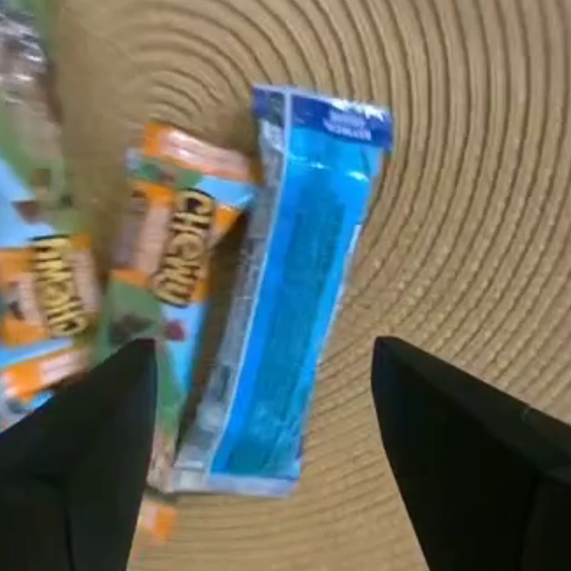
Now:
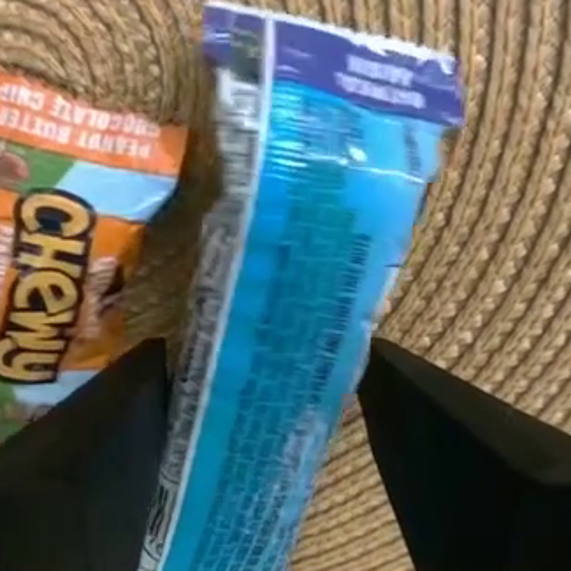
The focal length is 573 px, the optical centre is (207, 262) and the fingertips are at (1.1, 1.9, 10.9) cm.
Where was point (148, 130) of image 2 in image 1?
[239, 158]
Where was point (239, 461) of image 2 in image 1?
[275, 343]
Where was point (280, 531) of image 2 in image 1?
[298, 394]
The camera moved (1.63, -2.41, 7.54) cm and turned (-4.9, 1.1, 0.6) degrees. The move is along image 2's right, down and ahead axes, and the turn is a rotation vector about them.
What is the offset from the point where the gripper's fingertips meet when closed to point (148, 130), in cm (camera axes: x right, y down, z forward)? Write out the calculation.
Same point in image 1: (239, 158)
Lens distortion: small
With the camera's turn undone = (239, 158) rotated by (4.9, -1.1, -0.6) degrees = (227, 106)
Disparity in x = 227 - 148 = 79 px
Pixels from centre = 227 - 207 = 20 px
Depth = (focal length * move right - pixels from centre * move ahead) / disparity = (573 * 1.63 - 20 * 7.54) / 79 = (933.99 - 150.8) / 79 = 783.19 / 79 = 9.9 cm
Right of the camera = (x - centre x) * depth / focal length = (148 - 207) * 9.9 / 573 = -1.0 cm
Down from the camera = (y - centre y) * depth / focal length = (130 - 262) * 9.9 / 573 = -2.3 cm
From the fingertips = (right, down, depth) - fingertips = (-1.0, -2.3, 9.9) - (1.1, 1.9, 10.9) = (-2.1, -4.2, -1.0) cm
Would the fingertips close on that exact spot? no
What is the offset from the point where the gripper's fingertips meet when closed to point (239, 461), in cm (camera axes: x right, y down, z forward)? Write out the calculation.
Same point in image 1: (275, 343)
Lens distortion: small
With the camera's turn undone = (275, 343) rotated by (4.9, -1.1, -0.6) degrees = (264, 293)
Disparity in y = 293 - 461 = -168 px
Pixels from centre = 293 - 262 = 31 px
Depth = (focal length * move down - pixels from centre * move ahead) / disparity = (573 * (-2.41) - 31 * 7.54) / (-168) = (-1380.93 - 233.74) / (-168) = -1614.67 / (-168) = 9.6 cm
Right of the camera = (x - centre x) * depth / focal length = (239 - 207) * 9.6 / 573 = 0.5 cm
Down from the camera = (y - centre y) * depth / focal length = (461 - 262) * 9.6 / 573 = 3.3 cm
From the fingertips = (right, down, depth) - fingertips = (0.5, 3.3, 9.6) - (1.1, 1.9, 10.9) = (-0.6, 1.4, -1.3) cm
Would the fingertips close on that exact spot? yes
